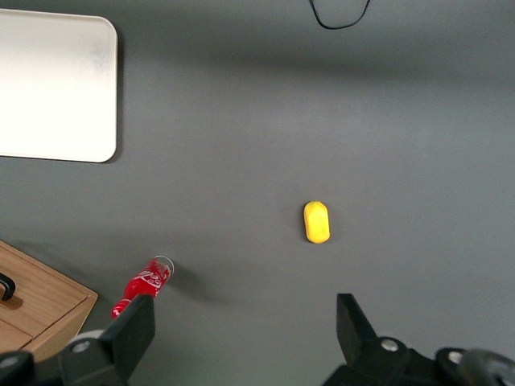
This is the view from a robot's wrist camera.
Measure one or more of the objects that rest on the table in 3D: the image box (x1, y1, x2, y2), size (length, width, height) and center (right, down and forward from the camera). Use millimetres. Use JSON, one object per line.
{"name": "yellow block", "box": [304, 201, 330, 244], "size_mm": [76, 44, 50], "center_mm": [111, 54, 599]}

